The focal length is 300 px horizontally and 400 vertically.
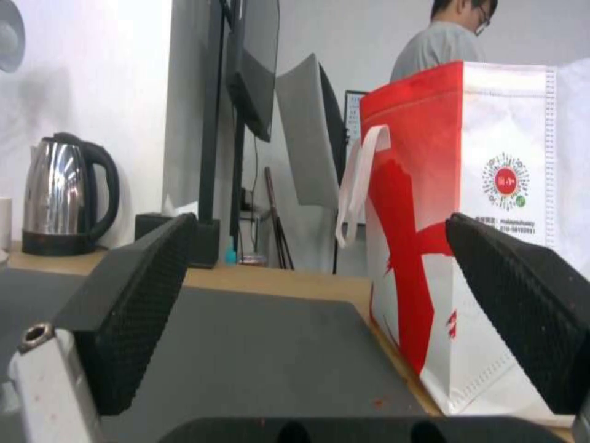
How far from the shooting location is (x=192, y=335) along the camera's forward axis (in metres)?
0.431

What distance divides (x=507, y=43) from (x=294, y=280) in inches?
122.57

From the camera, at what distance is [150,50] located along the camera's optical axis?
859 millimetres

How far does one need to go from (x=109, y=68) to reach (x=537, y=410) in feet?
3.568

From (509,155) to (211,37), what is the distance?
93.6cm

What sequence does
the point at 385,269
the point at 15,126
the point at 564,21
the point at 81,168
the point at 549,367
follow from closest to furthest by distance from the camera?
the point at 549,367 → the point at 385,269 → the point at 81,168 → the point at 15,126 → the point at 564,21

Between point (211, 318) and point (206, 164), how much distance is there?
61.2cm

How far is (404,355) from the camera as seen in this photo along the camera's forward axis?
0.385 meters

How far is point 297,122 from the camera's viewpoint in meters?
1.984

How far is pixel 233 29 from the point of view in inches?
32.01

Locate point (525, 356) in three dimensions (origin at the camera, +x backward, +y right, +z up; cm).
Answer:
(-8.3, 6.5, -2.8)

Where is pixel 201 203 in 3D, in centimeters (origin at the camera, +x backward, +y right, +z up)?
(-102.6, -33.1, 5.4)

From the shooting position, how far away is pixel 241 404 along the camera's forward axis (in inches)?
11.69

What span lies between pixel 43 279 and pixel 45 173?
28.0cm

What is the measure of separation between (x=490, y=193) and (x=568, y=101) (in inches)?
4.17

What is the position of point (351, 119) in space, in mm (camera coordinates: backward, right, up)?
(-2769, 505, 735)

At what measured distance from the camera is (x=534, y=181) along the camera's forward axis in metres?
0.305

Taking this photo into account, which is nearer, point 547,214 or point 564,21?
point 547,214

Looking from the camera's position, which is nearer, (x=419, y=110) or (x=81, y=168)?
(x=419, y=110)

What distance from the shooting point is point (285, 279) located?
0.827 m

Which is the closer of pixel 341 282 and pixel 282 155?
pixel 341 282

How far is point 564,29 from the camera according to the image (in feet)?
8.994

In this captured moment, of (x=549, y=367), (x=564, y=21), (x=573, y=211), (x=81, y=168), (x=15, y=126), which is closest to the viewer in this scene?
(x=549, y=367)
